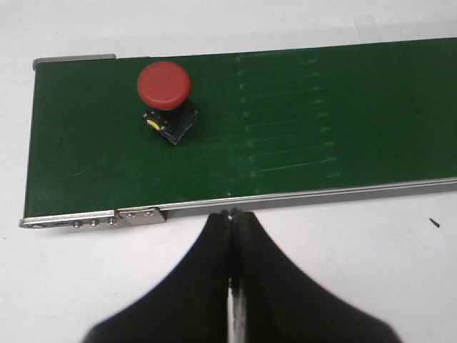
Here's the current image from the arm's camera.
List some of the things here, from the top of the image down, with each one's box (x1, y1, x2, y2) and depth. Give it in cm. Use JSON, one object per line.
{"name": "green board", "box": [24, 39, 457, 217], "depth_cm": 33.6}
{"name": "red push button", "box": [137, 61, 191, 110], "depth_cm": 25.3}

